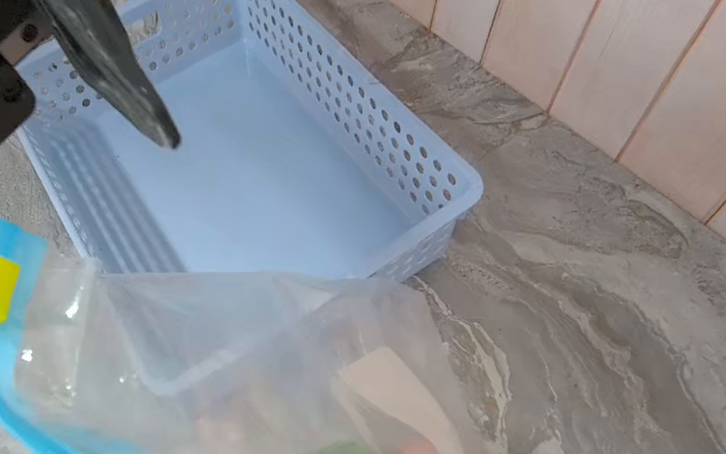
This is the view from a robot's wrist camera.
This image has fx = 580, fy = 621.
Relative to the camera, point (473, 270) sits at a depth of 48.0 centimetres.
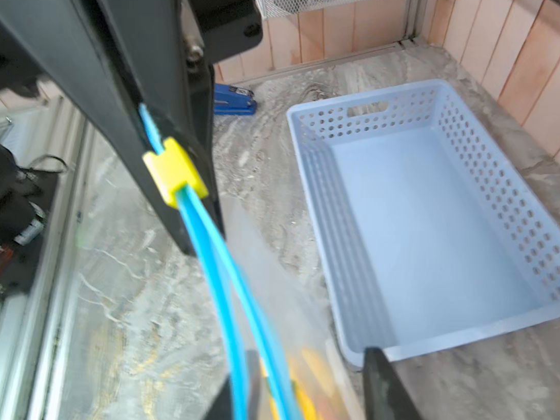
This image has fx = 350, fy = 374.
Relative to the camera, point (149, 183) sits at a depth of 9.6 centimetres.
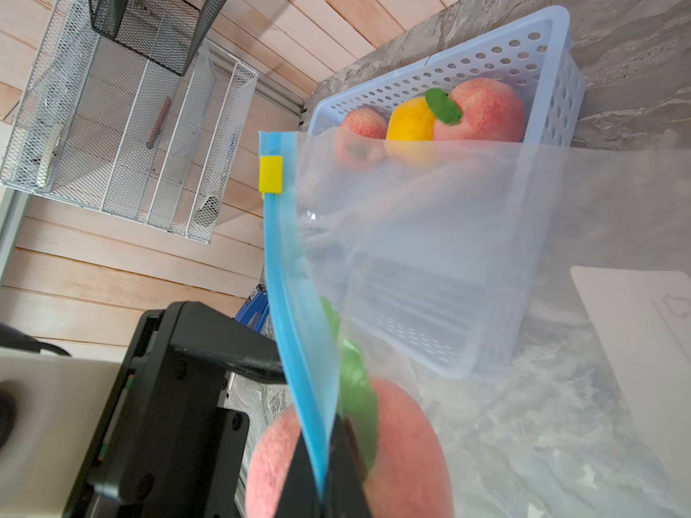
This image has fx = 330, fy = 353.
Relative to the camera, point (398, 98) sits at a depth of 41.9 centimetres.
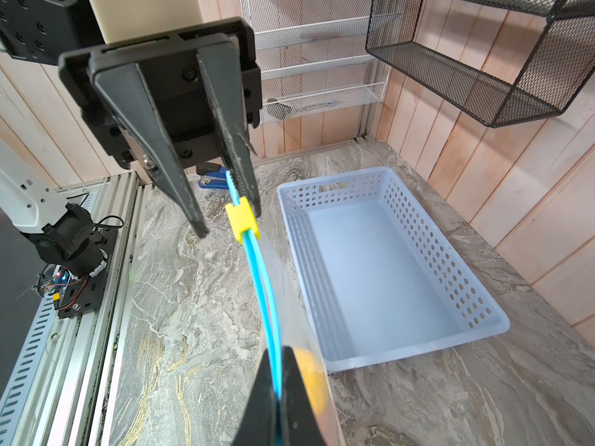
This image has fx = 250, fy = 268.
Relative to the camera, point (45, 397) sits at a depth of 35.8 centimetres.
